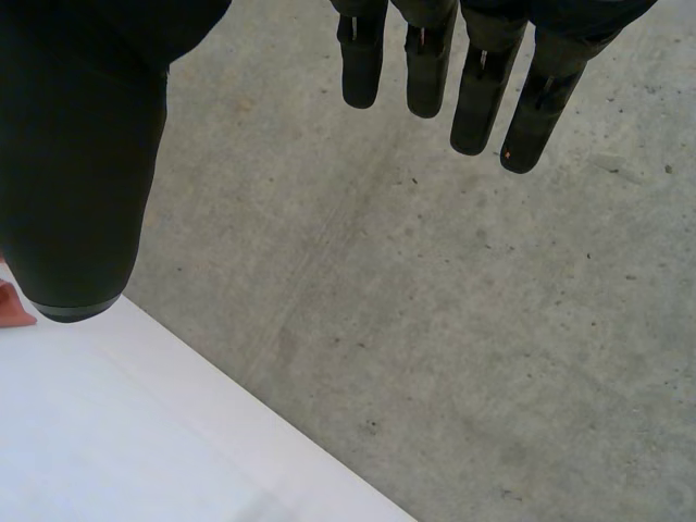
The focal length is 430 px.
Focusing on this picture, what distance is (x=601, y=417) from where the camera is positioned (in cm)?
56.2

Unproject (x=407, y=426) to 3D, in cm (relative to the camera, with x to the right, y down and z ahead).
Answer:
(9.3, 24.9, 62.9)

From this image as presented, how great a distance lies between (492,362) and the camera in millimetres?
605

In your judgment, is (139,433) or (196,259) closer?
(139,433)

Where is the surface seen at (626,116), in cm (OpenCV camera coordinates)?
(39.0, -19.4, 58.5)

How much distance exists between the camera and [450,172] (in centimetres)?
64.4

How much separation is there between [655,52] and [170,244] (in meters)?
0.804

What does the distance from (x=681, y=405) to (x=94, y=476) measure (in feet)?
2.202

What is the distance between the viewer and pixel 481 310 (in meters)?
0.615

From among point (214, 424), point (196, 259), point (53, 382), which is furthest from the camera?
point (196, 259)

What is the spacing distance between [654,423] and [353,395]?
0.399m

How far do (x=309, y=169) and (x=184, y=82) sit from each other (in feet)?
1.016

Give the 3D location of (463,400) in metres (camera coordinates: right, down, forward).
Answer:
(0.171, 0.205, 0.611)

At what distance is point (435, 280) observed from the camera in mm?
637

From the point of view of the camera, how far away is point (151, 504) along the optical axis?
38.4cm

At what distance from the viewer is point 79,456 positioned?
1.280 feet

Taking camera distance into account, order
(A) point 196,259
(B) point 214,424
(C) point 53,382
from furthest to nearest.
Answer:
(A) point 196,259 > (B) point 214,424 > (C) point 53,382

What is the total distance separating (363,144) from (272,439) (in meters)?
0.465

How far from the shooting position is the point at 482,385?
1.988 feet

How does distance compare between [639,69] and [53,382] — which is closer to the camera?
[53,382]

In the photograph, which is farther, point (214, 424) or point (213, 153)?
point (213, 153)

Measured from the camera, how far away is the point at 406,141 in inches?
26.25

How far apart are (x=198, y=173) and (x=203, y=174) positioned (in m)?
0.012
